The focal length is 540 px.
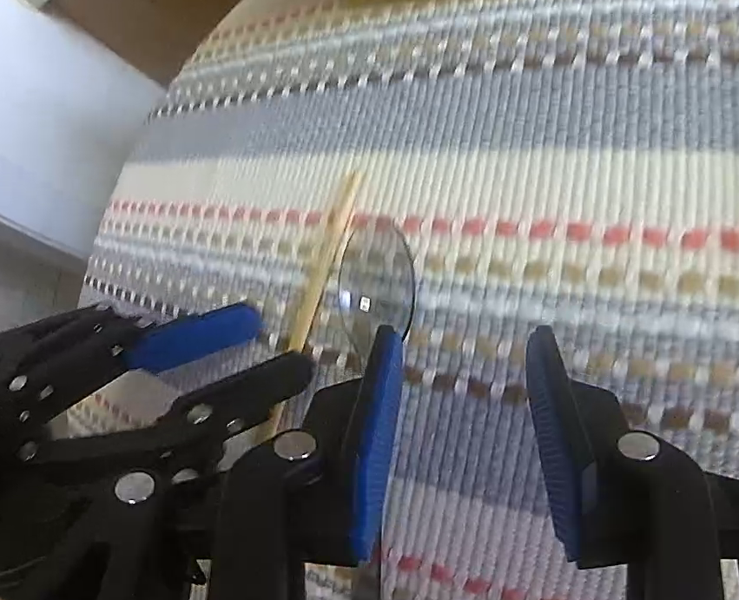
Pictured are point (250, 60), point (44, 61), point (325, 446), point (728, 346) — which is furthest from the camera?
point (44, 61)

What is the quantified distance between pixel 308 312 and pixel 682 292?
0.477 feet

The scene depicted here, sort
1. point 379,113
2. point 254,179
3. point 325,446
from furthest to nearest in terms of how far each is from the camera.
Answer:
point 254,179
point 379,113
point 325,446

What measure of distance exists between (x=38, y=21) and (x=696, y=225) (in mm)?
700

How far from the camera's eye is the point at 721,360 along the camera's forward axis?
0.13m

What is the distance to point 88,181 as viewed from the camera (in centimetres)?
61.2

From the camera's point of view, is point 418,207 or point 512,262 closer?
point 512,262

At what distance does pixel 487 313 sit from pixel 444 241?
3.3cm

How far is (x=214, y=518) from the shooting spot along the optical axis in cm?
7.8

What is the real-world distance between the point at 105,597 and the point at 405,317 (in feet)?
0.50

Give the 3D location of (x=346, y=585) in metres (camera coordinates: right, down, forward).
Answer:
(-0.013, 0.113, 0.190)

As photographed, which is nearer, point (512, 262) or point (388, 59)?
point (512, 262)

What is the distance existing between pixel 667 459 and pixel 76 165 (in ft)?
2.29

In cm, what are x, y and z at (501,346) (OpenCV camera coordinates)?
(4.4, 1.6, 17.5)

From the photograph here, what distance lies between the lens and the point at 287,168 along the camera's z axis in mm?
253

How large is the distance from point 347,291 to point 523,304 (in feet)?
0.24

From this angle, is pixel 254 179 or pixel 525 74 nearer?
pixel 525 74

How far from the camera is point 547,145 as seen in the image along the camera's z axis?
0.18 meters

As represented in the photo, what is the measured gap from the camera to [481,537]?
165 millimetres

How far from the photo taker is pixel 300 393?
21.9 centimetres

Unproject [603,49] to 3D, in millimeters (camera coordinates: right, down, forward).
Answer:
(87, -94, 171)

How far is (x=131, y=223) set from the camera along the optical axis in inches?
13.00

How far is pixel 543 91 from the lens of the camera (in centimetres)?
18.4
